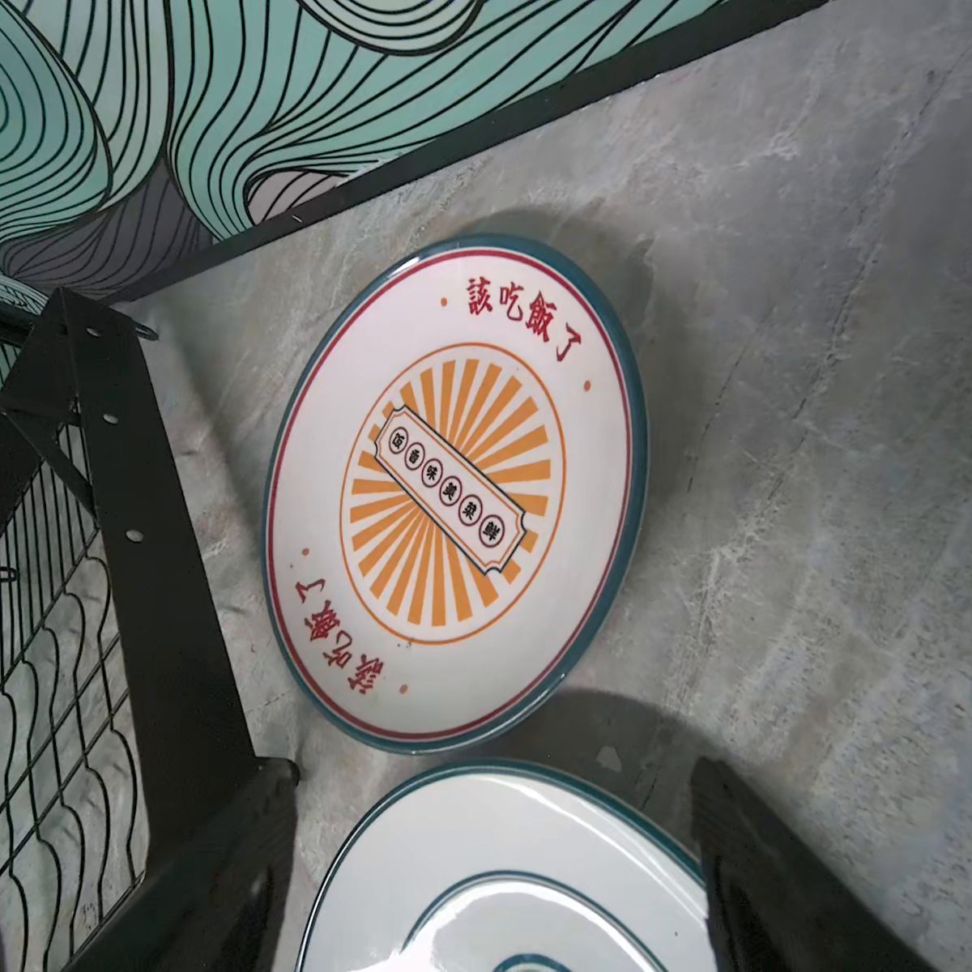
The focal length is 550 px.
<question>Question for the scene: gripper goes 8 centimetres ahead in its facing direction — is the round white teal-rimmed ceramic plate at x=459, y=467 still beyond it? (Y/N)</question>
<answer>Y.</answer>
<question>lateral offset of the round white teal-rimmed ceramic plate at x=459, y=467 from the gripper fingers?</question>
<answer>From here, 1.2 centimetres left.</answer>
